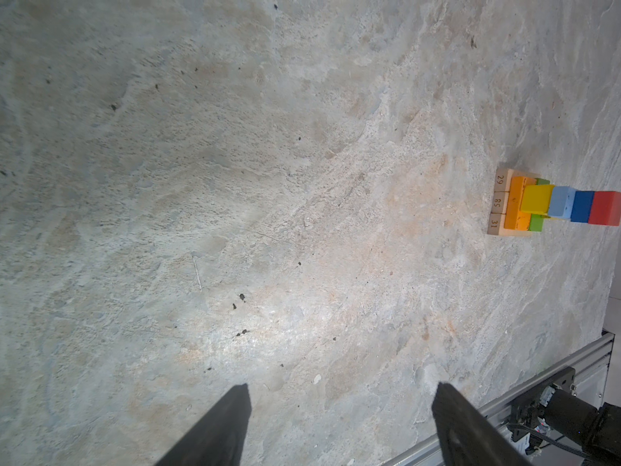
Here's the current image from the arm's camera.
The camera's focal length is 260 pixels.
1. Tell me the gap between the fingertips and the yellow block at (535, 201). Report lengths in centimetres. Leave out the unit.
30.9
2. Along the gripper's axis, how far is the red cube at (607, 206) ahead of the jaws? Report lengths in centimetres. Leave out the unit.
17.5
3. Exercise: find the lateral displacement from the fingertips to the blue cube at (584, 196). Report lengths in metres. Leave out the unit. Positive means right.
0.250
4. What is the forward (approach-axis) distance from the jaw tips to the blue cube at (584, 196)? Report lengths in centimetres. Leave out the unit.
19.3
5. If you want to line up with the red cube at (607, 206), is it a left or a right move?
right
